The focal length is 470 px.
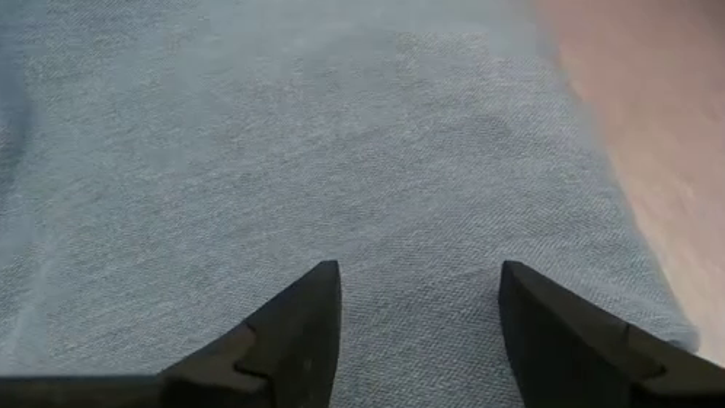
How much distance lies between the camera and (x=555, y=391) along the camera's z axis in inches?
3.21

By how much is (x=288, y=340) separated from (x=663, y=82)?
12.14 inches

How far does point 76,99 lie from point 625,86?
0.973 ft

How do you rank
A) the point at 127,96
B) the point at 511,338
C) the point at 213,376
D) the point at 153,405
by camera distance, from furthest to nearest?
1. the point at 127,96
2. the point at 511,338
3. the point at 213,376
4. the point at 153,405

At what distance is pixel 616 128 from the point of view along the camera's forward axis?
10.82 inches

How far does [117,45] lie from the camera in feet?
0.70

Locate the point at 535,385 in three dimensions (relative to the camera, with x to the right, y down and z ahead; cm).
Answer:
(3.3, 3.5, 9.0)

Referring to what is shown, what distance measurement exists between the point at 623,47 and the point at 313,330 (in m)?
0.30

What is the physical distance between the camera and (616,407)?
64 millimetres

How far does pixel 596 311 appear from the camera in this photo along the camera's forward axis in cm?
7.9

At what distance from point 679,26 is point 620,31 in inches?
1.64

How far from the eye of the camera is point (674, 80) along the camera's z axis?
288 mm

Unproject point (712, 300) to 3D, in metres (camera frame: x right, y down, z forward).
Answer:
(0.190, 0.053, 0.249)

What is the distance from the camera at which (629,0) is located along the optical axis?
30.3 centimetres

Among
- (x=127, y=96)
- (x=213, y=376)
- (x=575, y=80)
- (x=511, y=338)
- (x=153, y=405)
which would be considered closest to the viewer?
(x=153, y=405)

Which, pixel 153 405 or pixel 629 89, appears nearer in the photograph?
pixel 153 405

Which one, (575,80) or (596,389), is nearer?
(596,389)

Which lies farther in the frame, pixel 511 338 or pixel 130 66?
pixel 130 66

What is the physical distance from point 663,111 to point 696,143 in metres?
0.03

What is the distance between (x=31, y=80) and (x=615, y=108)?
1.002ft

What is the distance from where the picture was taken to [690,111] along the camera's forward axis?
28.2 cm

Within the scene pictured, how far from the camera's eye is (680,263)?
0.25 metres

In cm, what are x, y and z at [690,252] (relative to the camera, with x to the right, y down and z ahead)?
(18.3, 2.7, 25.6)
